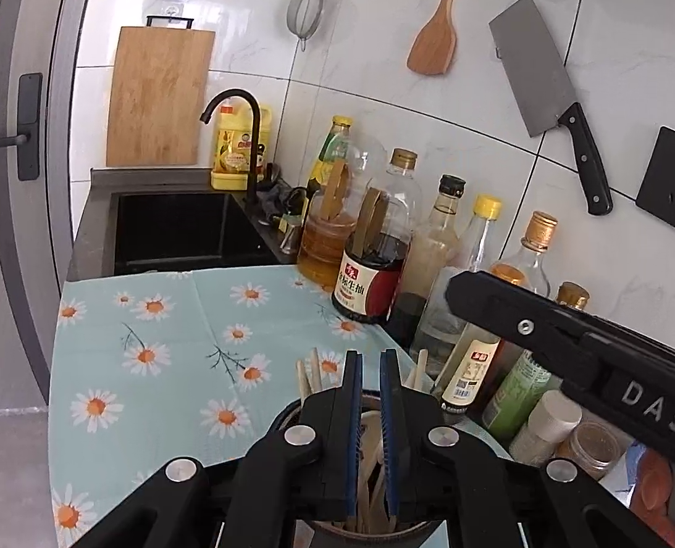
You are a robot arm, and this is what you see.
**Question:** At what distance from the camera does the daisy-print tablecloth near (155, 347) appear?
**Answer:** 434 millimeters

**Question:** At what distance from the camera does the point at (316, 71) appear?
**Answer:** 835 millimeters

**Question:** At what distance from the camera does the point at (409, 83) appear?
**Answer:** 567 millimeters

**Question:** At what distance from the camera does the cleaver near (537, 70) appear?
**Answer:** 356 millimeters

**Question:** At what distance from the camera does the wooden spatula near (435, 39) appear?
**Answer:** 491 millimeters

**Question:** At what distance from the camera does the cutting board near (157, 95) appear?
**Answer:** 801 millimeters

